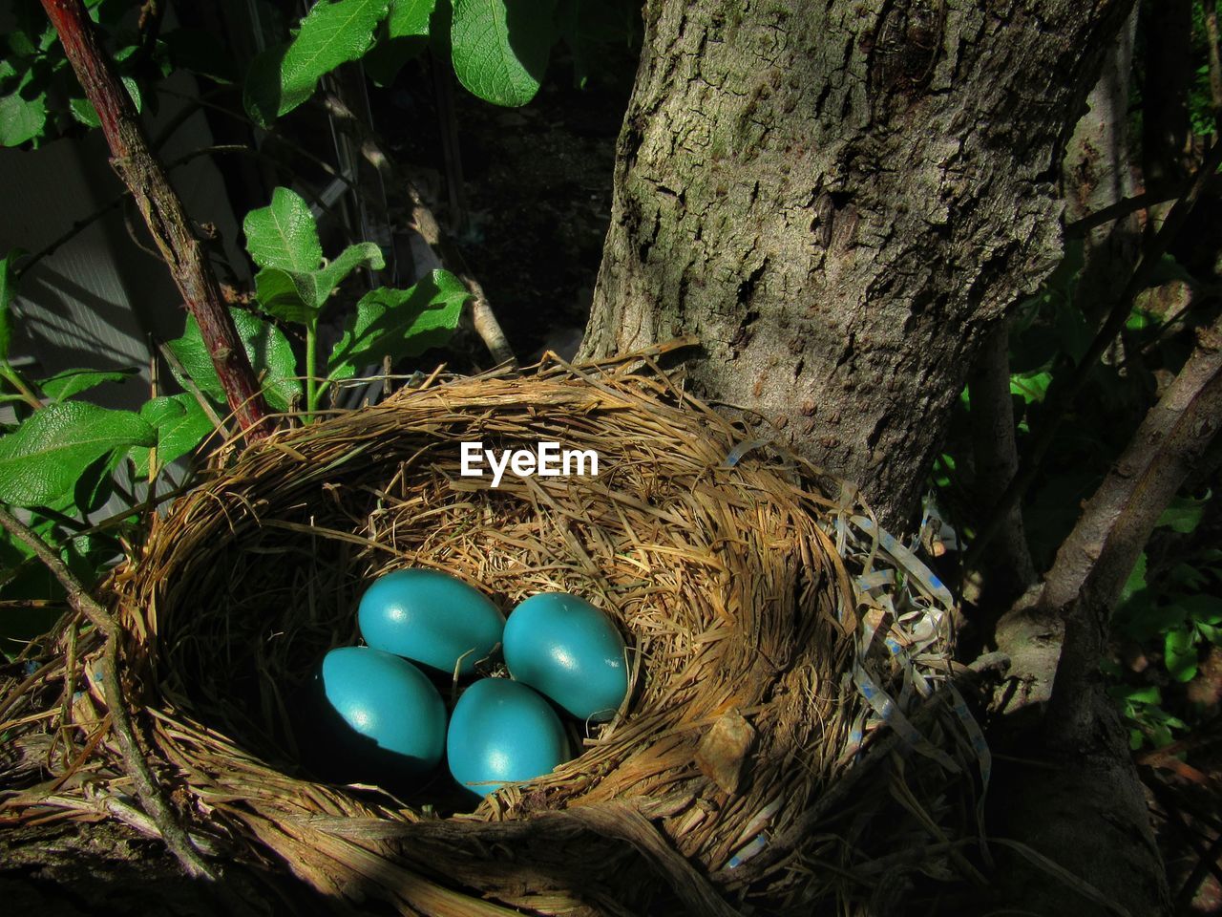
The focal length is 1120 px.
Q: Could you estimate how far the thin twig at (429, 231) is from the camera? Round it.
A: 29 centimetres, roughly.
Q: Estimate the camera's range to the green leaf at (398, 323). Round it.
A: Depth: 25 centimetres.
Q: How far is it from the plant stem at (310, 371) over to the turquoise egg at (431, 619)? Round it.
A: It comes to 6 centimetres.
Q: How far off is the turquoise egg at (431, 619) from whoever took this picture? Round it.
A: Roughly 24 centimetres from the viewpoint.
Q: Depth-wise, the plant stem at (310, 371) or pixel (867, 727): which comes first?
A: That would be pixel (867, 727).
